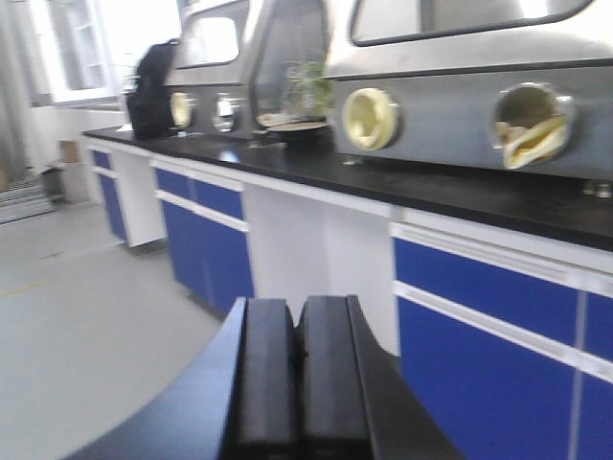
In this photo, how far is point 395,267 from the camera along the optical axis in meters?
1.055

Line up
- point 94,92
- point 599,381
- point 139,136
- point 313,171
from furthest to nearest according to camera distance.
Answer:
point 94,92
point 139,136
point 313,171
point 599,381

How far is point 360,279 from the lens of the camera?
1695 millimetres

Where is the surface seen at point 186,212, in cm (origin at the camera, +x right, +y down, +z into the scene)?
(-45.6, 1.4, 196.8)

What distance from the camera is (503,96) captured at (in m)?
0.886

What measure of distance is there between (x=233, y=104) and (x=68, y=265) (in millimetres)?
1725

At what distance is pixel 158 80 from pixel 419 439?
2.268 meters

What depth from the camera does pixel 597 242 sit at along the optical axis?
2.244 ft

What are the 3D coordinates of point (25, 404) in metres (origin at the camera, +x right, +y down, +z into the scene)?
(-0.919, 0.667, 1.616)

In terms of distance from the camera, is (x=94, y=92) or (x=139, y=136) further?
(x=94, y=92)

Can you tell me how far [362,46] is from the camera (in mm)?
1137

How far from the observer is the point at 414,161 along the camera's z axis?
111.1 cm

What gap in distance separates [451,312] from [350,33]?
70.3 cm

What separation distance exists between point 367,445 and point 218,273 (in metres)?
1.835

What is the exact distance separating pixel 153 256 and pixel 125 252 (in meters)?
0.243

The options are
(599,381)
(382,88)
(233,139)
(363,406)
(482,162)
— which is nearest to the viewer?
(363,406)

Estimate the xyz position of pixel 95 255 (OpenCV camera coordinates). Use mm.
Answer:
(-1250, 291, 2962)

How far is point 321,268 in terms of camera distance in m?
1.791

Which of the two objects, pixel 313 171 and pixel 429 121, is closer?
pixel 429 121

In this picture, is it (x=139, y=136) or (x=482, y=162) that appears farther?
(x=139, y=136)

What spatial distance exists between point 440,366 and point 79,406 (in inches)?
47.56

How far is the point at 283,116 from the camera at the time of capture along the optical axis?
5.740 feet

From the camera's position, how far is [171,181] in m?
2.004
